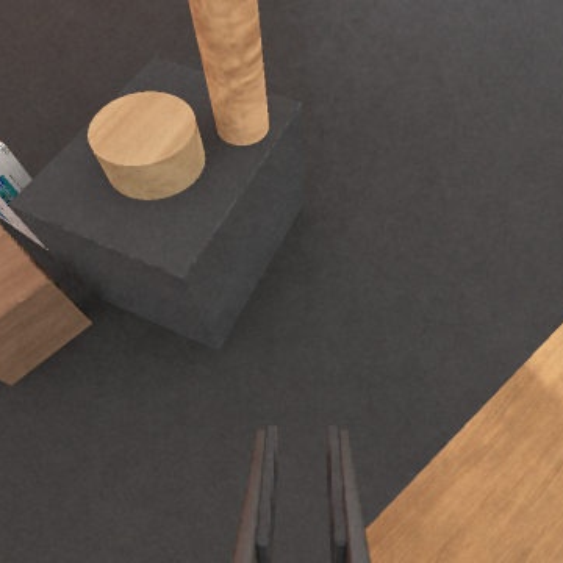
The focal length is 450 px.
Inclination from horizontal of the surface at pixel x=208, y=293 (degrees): 90
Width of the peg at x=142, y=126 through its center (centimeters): 4
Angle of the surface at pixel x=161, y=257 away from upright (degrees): 89
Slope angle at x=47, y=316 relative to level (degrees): 90
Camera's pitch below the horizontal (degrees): 60
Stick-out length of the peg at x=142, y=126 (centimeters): 2
